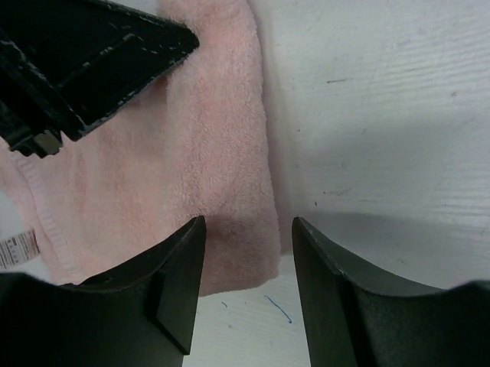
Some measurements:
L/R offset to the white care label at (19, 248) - Left 9 in.
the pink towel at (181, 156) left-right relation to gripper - Left.
